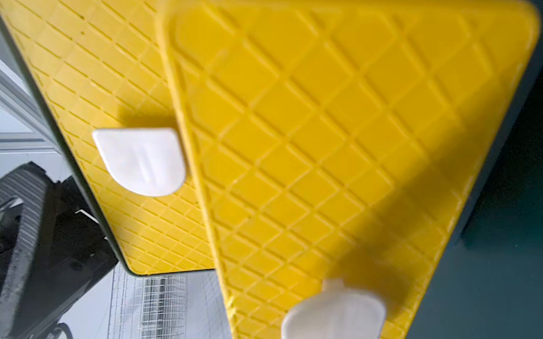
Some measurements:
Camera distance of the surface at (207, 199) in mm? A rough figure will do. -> 78 mm
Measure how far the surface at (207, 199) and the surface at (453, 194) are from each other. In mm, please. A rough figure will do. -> 56 mm
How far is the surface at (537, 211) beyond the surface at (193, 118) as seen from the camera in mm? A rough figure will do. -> 94 mm
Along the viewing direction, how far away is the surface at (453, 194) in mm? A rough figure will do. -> 79 mm
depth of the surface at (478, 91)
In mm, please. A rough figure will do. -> 64 mm
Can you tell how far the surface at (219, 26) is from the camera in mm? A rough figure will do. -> 57 mm
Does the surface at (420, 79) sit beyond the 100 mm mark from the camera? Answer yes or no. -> no
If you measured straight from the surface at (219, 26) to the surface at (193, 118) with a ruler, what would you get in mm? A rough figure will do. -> 16 mm
